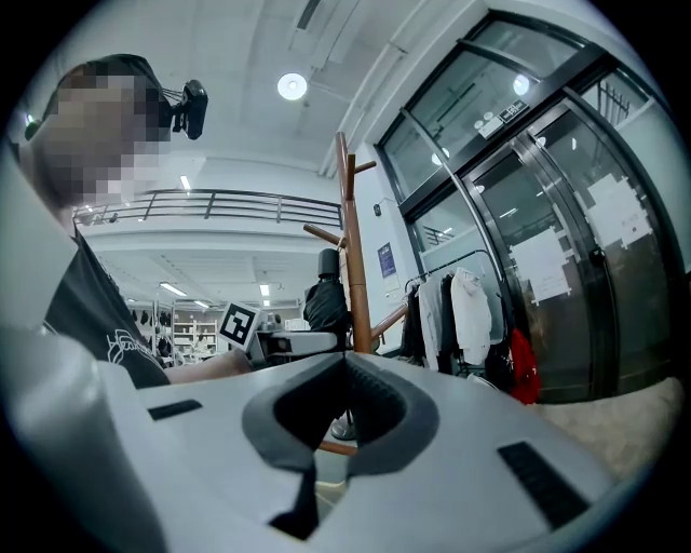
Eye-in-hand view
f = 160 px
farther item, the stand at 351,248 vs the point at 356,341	The stand at 351,248
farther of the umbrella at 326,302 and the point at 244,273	The point at 244,273
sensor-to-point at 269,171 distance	2.92 metres
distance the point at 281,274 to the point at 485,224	3.87 metres
